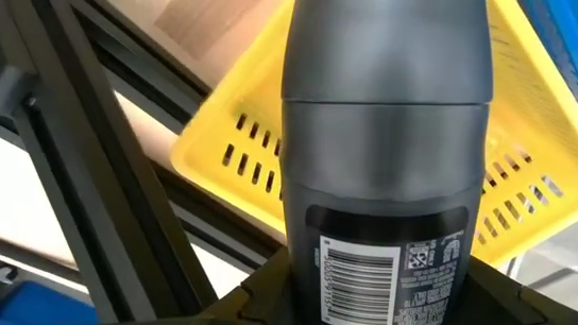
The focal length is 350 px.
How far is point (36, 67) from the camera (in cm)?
9.9
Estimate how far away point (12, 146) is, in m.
0.199
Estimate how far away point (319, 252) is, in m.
0.074
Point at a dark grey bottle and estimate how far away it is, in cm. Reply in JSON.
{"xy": [384, 159], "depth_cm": 6.4}
